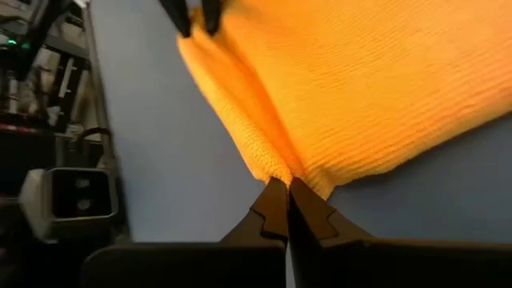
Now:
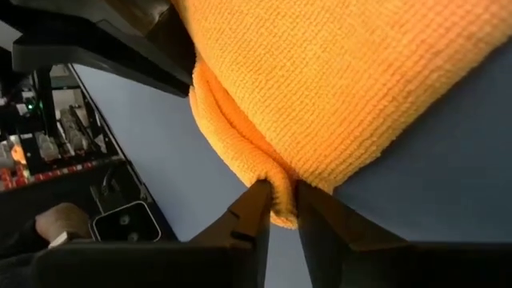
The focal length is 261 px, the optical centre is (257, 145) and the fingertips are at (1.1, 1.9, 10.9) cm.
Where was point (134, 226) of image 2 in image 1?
[89, 192]
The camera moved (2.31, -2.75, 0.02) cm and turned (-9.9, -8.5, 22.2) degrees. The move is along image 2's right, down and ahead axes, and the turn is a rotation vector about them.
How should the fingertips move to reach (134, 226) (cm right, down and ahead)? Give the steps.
Same point in image 1: (89, 192)
Lens distortion: small
With the camera's turn undone = (89, 192) rotated by (9.9, 8.5, -22.2) degrees = (161, 192)
Parallax in y = 192 - 226 = -34 px
Pixels from centre = 192 - 145 = 47 px
Depth = (focal length × move down - pixels from centre × move ahead) / parallax = (261 × (-2.75) - 47 × 0.02) / (-34) = (-717.75 - 0.94) / (-34) = -718.69 / (-34) = 21.1 cm
Right of the camera ≈ -10.1 cm
Down from the camera ≈ 6.6 cm
From the fingertips = (right, down, depth) - fingertips = (-10.1, 6.6, 21.1) - (1.1, 1.9, 10.9) = (-11.2, 4.7, 10.2) cm
Would the fingertips close on that exact spot? no
